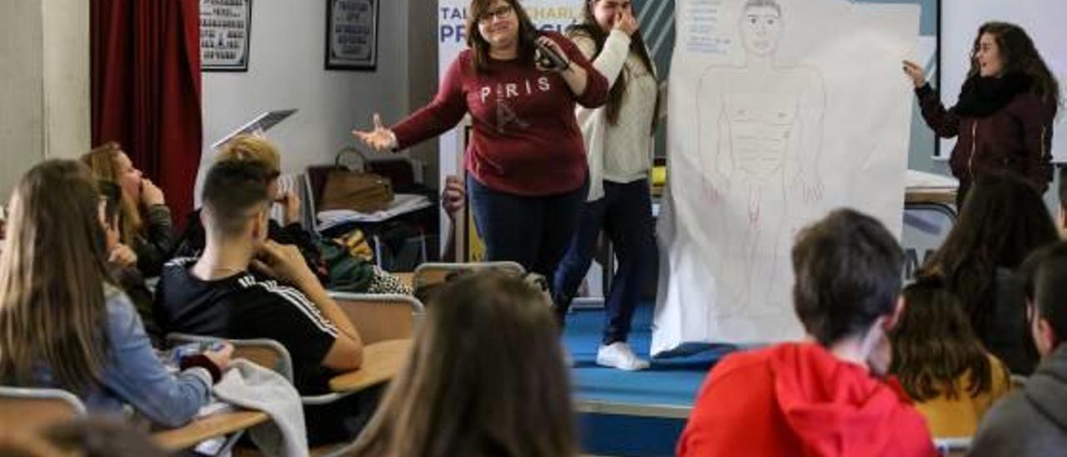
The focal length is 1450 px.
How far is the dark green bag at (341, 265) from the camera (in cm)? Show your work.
Edge pixels: (317, 244), (373, 278)
Actual span ~ 19.2 cm
Span in pixels = sqrt((373 - 317)**2 + (278 - 244)**2) = 66 px
Distance from the camera = focal length * actual span / span in pixels = 1450 * 19.2 / 66 = 421.8 cm
